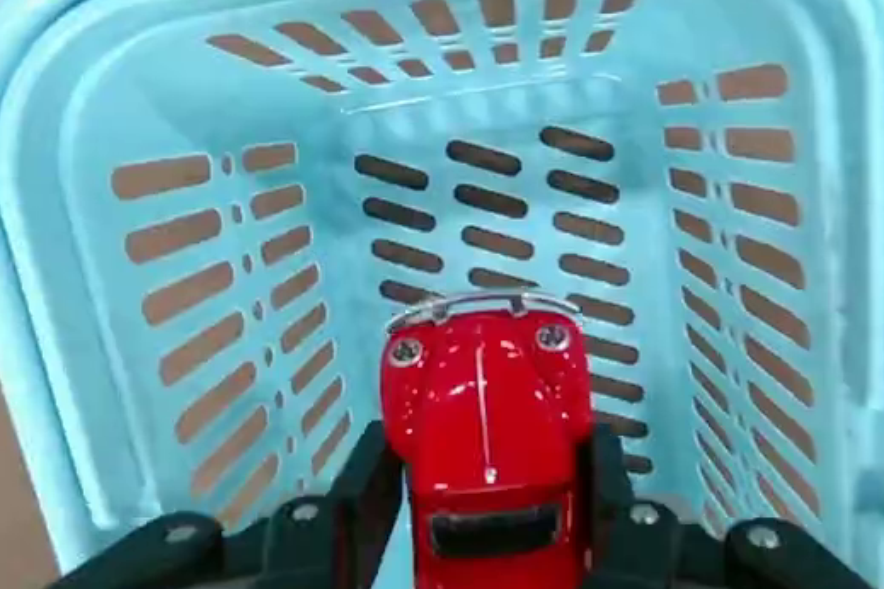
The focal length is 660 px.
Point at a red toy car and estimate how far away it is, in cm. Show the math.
Position in the image: (484, 385)
Edge pixels: (406, 466), (576, 466)
Size in pixels = 576 - 406 = 170 px
Physical size ≈ 3.2 cm
Depth = focal length · physical size / size in pixels = 660 · 3.2 / 170 = 12.4 cm
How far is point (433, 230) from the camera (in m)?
0.337
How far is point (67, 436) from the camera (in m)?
0.167
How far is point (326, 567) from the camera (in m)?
0.091
